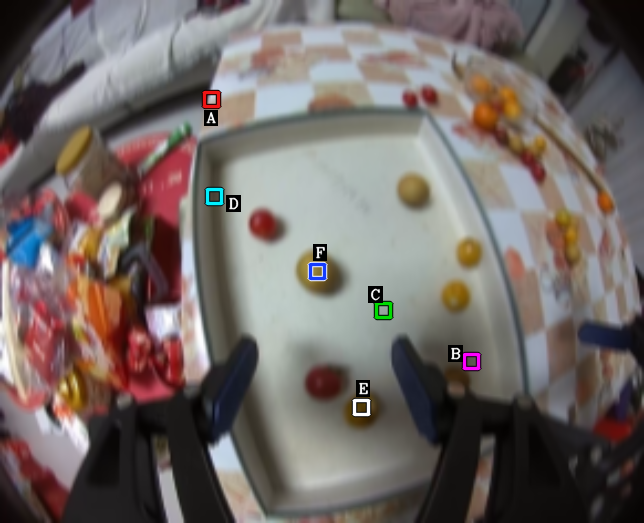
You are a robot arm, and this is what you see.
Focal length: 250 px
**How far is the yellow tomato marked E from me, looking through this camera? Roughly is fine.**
14 centimetres, roughly.

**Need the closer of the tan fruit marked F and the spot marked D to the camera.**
The tan fruit marked F, I think.

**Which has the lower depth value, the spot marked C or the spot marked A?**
That would be the spot marked C.

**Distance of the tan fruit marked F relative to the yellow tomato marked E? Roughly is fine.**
Roughly 9 centimetres in a straight line.

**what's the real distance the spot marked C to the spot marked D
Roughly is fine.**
Approximately 16 centimetres.

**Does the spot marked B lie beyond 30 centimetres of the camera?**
no

